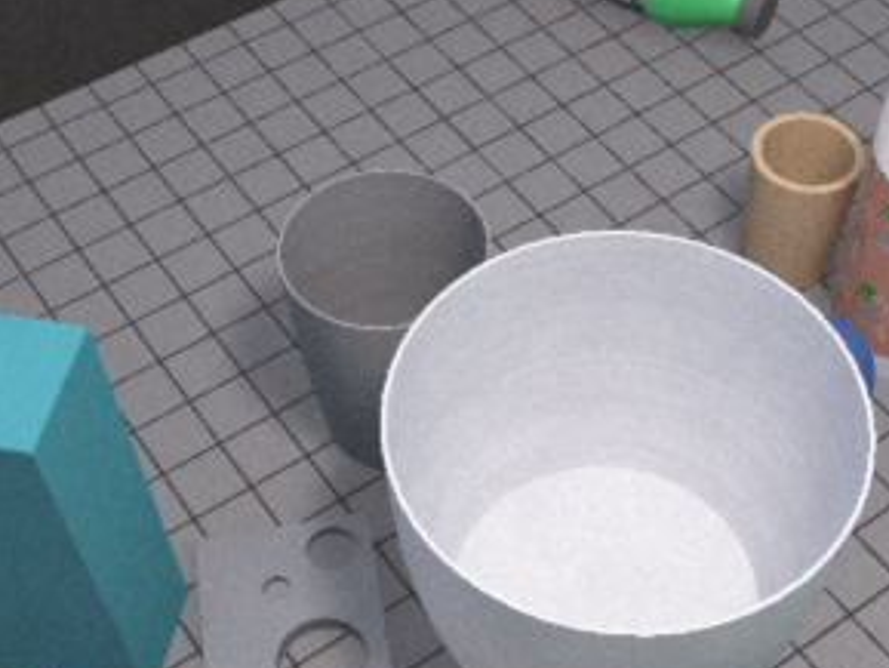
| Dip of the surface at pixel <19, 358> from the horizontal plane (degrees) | 0 |
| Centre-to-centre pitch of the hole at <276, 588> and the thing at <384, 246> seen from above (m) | 0.11 |
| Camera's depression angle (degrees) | 51 |
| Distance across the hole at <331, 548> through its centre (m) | 0.02 |
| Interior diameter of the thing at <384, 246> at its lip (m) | 0.09 |
